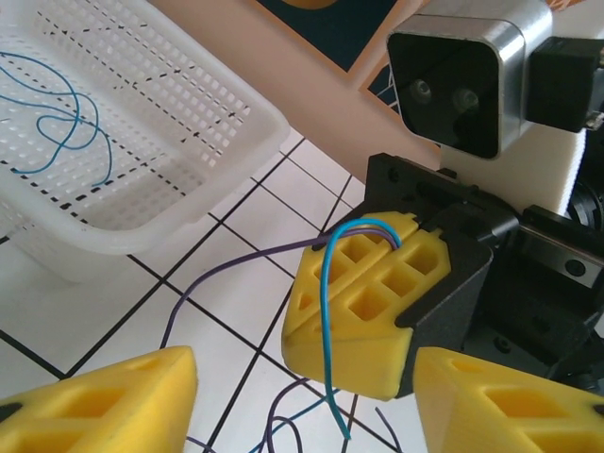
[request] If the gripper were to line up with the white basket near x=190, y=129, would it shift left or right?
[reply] Left, that's it.
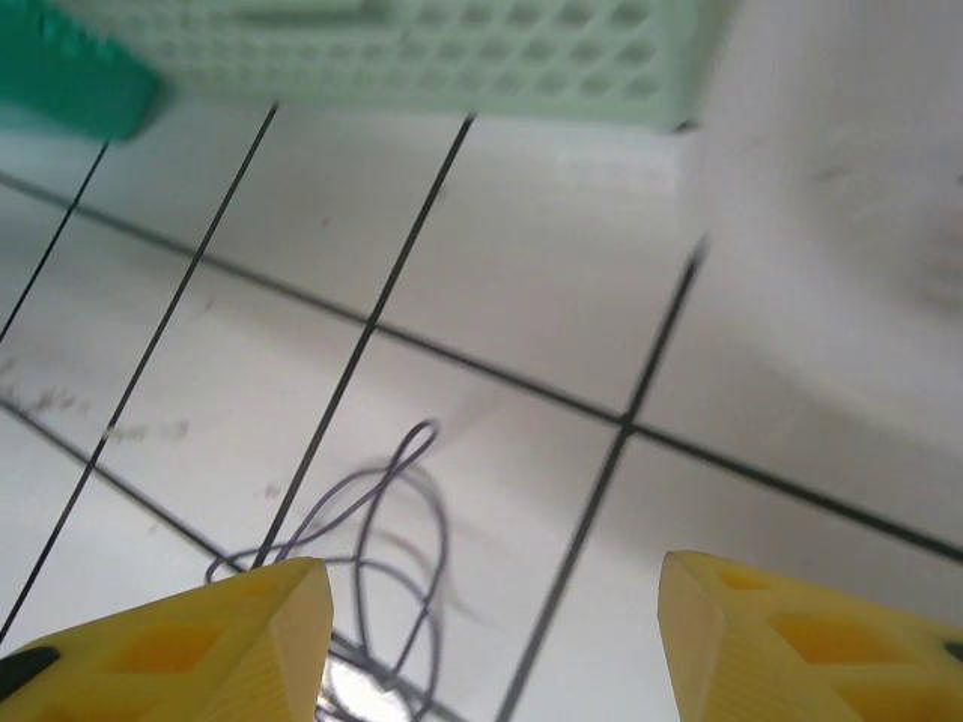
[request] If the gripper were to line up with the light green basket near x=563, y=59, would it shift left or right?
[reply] Right, that's it.
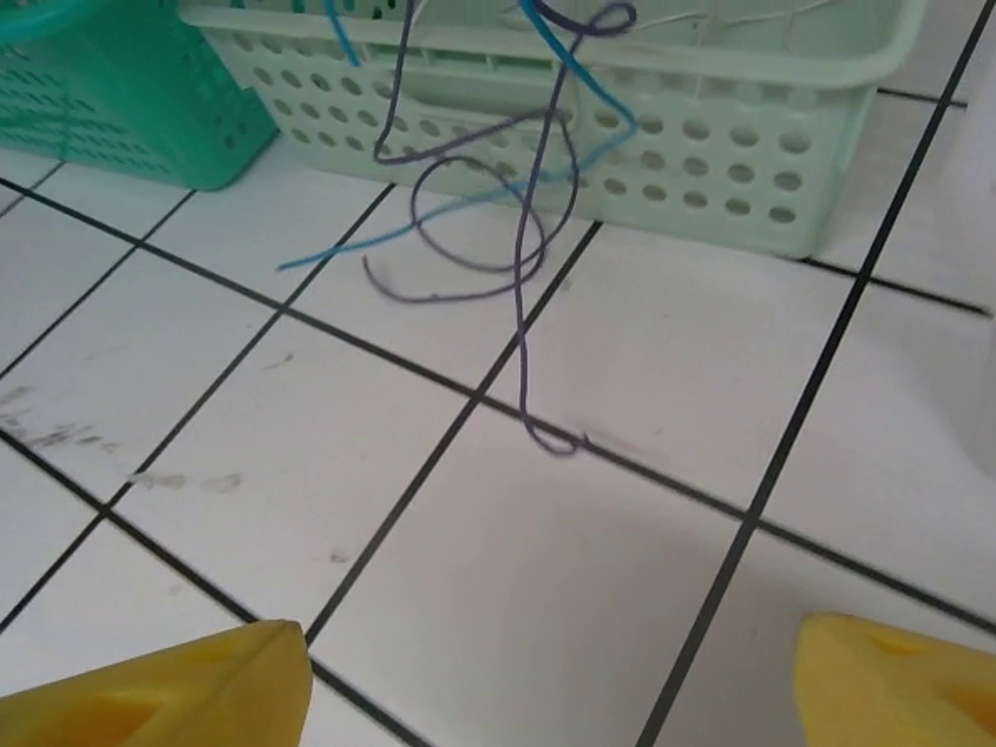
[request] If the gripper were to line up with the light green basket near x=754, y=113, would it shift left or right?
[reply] Right, that's it.
